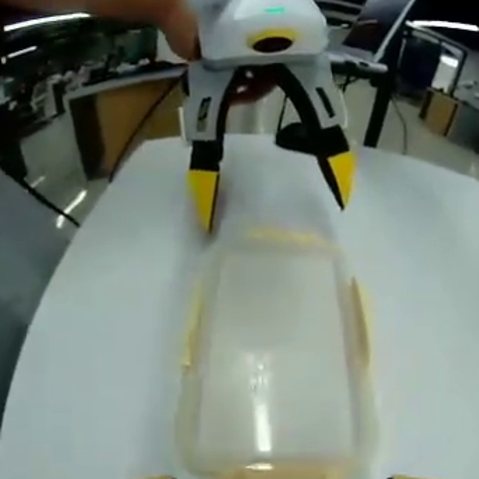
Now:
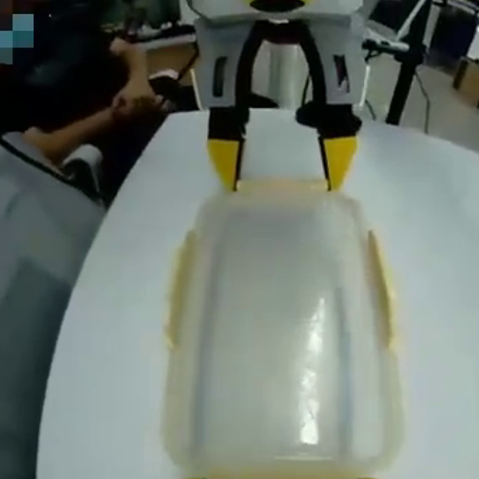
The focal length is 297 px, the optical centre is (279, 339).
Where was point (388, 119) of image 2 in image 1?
[366, 143]
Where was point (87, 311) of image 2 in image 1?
[46, 346]
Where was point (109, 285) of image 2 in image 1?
[72, 315]
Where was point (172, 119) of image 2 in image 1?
[147, 147]
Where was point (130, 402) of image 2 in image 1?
[95, 455]
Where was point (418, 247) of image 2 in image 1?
[413, 265]
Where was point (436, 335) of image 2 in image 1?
[445, 357]
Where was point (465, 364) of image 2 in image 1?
out of view
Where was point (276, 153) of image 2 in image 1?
[255, 176]
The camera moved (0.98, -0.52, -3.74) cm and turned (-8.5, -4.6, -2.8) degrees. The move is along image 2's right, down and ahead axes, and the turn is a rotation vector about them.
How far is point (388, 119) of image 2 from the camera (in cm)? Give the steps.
In image 1: (366, 143)
Lens distortion: too large to triangulate
Depth by eye: about 55.2 cm
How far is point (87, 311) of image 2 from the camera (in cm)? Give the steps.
In image 1: (46, 346)
Lens distortion: too large to triangulate
Depth by eye: about 22.2 cm
